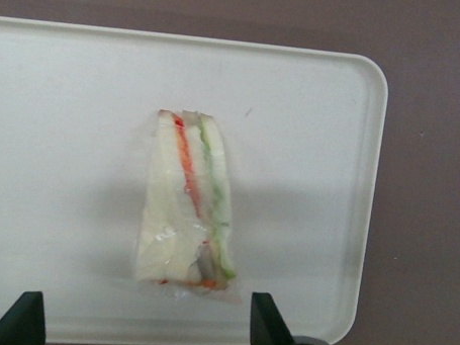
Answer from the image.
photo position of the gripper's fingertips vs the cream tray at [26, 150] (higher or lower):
lower
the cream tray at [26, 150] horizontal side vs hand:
left
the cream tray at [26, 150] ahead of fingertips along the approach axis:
6.5 inches
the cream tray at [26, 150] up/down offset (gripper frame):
up 1.8 inches
